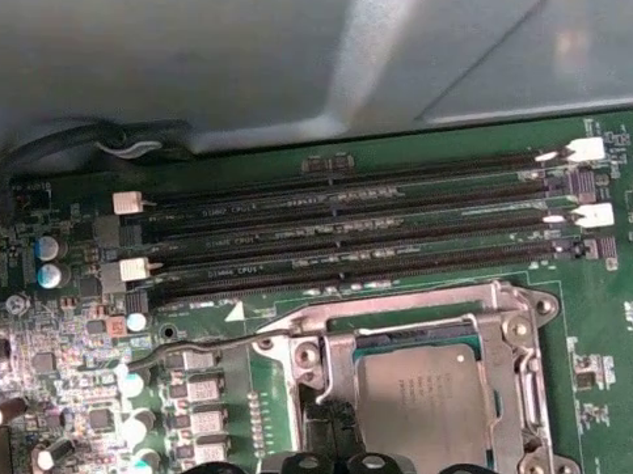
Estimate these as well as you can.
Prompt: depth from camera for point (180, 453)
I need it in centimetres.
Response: around 17.3 centimetres

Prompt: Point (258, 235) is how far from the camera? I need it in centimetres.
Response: around 17.3 centimetres

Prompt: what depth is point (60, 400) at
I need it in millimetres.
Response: around 172 millimetres

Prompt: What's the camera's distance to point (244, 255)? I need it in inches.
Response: around 6.8 inches

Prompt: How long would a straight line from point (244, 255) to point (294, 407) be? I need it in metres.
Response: around 0.052 metres

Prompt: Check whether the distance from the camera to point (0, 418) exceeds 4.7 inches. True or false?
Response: true

